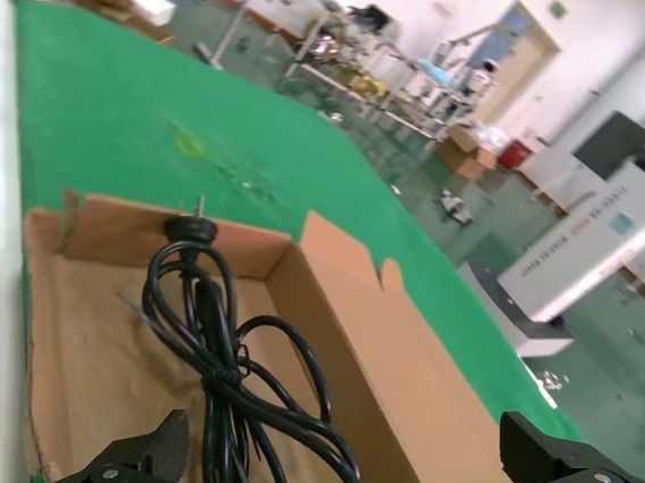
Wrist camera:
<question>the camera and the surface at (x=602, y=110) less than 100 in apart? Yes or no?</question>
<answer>No.</answer>
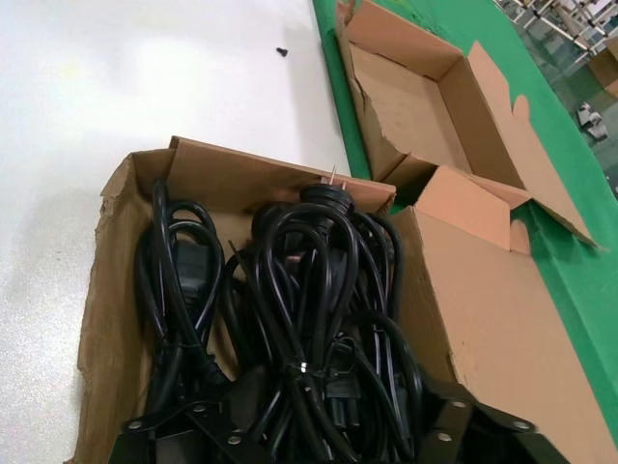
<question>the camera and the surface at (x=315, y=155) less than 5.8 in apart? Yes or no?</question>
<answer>No.</answer>
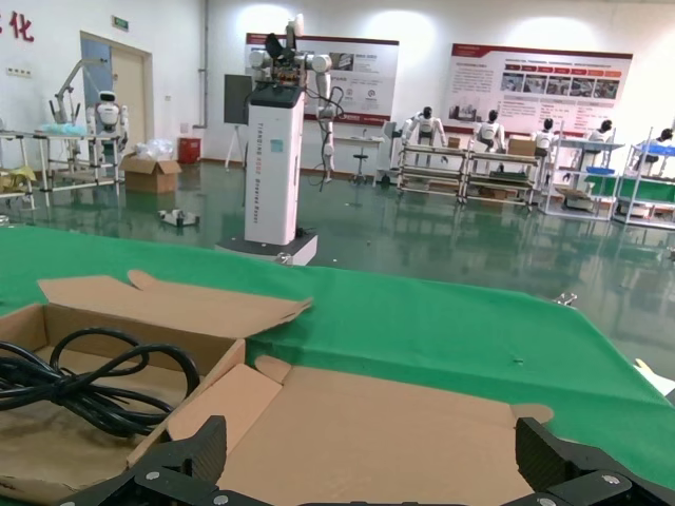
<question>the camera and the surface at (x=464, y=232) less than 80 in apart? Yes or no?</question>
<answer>No.</answer>
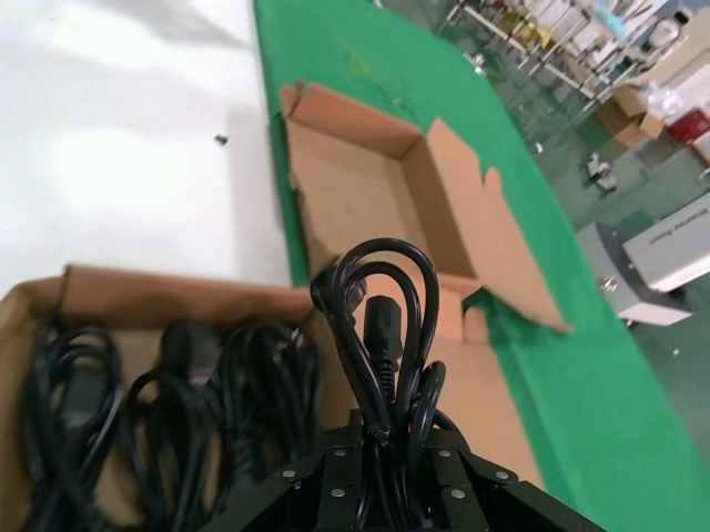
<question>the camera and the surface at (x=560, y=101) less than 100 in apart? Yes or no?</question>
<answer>No.</answer>
